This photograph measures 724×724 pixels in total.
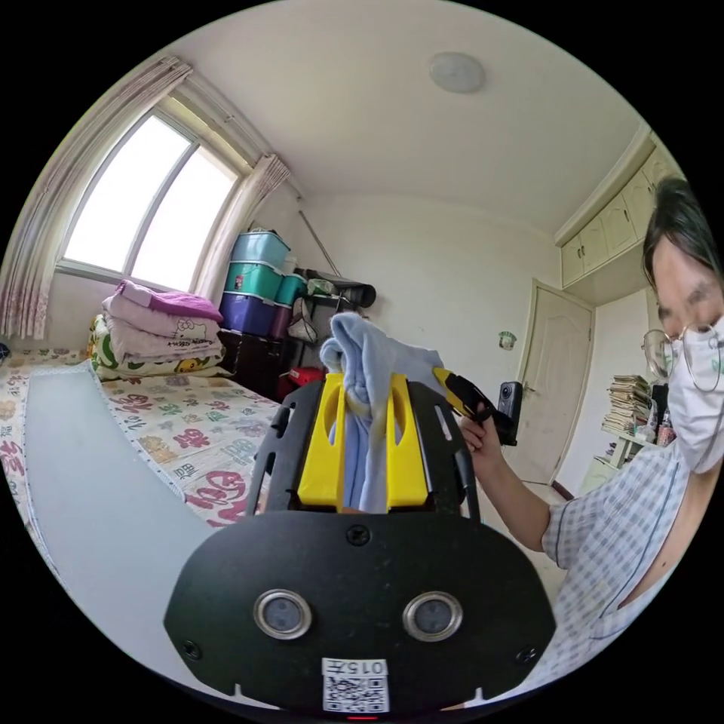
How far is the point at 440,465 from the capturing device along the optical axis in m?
0.070

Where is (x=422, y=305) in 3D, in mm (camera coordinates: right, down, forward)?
(660, -721, 2263)

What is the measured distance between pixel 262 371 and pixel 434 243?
243.0 cm

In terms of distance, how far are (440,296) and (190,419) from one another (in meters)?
2.441

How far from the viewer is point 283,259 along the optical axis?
2.040 meters

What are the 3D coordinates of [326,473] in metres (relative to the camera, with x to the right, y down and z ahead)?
(-0.013, 0.036, 0.068)

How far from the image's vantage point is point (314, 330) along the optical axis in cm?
221.9

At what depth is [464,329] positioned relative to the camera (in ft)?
7.115

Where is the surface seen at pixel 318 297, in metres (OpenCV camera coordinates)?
(-0.498, -0.791, 2.229)

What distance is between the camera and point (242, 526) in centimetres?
4.5

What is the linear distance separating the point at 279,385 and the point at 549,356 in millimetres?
3111

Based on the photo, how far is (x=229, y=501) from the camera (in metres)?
0.494

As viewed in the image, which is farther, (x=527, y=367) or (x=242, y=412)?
(x=527, y=367)

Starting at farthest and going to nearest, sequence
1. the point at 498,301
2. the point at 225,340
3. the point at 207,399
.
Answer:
1. the point at 498,301
2. the point at 225,340
3. the point at 207,399

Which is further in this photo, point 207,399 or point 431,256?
point 431,256

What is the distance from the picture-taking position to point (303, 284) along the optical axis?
2219 millimetres

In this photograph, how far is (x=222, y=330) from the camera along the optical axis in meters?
1.666

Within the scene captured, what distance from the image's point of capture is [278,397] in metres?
2.161

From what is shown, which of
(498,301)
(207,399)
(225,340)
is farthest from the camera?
(498,301)

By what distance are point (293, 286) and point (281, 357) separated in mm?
798

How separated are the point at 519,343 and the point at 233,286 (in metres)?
3.139

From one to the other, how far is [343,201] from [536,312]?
2.911 m

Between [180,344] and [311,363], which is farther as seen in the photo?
[311,363]
